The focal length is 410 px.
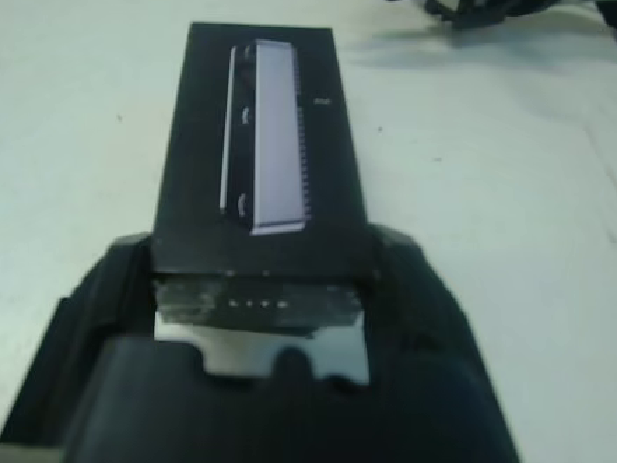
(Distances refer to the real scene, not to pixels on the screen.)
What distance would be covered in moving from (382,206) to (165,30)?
0.167 metres

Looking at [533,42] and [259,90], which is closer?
[259,90]

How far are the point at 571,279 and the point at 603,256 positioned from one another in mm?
23

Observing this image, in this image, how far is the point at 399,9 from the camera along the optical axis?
0.291 m

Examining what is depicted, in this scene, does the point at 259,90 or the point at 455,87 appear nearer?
the point at 259,90

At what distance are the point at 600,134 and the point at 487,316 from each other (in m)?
0.140

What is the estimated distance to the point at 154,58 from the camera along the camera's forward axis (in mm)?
231

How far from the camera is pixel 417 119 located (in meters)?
0.230

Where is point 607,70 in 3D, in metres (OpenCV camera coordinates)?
(0.180, -0.096, 0.281)

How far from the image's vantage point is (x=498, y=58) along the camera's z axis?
273 mm

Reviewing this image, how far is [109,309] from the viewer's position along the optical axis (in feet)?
0.240

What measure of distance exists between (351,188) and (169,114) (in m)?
0.132

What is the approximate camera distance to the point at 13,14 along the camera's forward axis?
23.7 centimetres

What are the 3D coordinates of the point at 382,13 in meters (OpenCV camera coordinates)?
(0.046, -0.138, 0.285)

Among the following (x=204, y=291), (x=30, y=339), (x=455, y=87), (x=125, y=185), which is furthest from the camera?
(x=455, y=87)

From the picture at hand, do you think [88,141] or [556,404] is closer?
[556,404]

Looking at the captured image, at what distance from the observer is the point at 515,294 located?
17.7cm

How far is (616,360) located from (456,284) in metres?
0.063

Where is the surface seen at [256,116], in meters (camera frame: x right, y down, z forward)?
(-0.016, -0.035, 0.130)

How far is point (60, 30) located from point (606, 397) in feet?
1.038

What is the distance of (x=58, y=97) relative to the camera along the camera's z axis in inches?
8.01

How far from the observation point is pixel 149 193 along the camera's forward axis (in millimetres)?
178

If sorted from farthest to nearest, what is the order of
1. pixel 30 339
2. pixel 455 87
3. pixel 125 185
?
pixel 455 87 → pixel 125 185 → pixel 30 339
